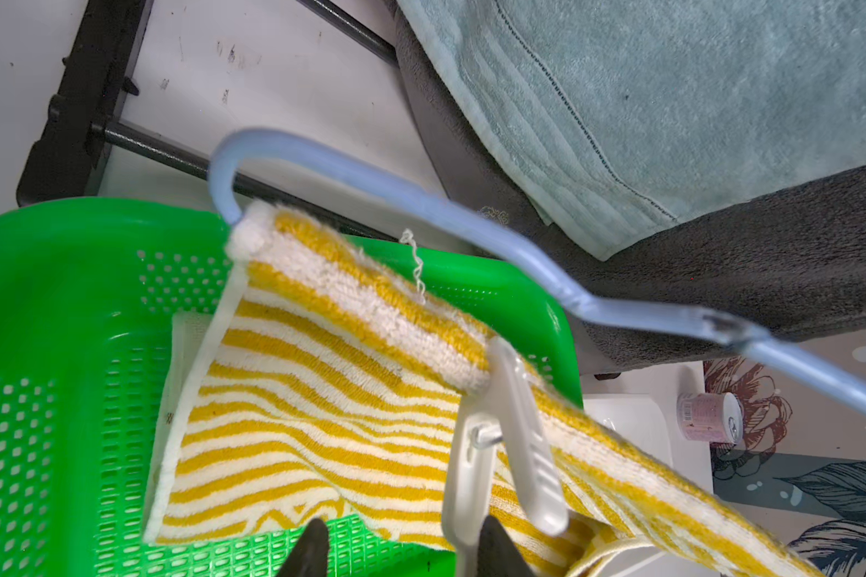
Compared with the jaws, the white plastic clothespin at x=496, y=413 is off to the right.
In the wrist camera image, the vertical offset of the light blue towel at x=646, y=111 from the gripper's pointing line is 9 centimetres up.
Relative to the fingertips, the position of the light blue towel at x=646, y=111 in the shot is higher.
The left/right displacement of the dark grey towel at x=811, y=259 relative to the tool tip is 27 centimetres to the right.
